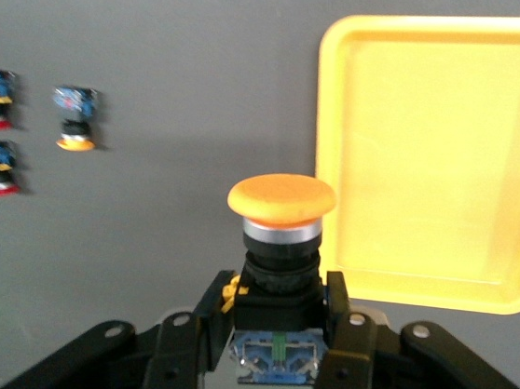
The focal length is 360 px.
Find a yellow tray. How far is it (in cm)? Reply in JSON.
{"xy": [452, 116], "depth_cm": 39.7}
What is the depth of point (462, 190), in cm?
42.0
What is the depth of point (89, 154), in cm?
49.6
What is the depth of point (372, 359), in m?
0.094
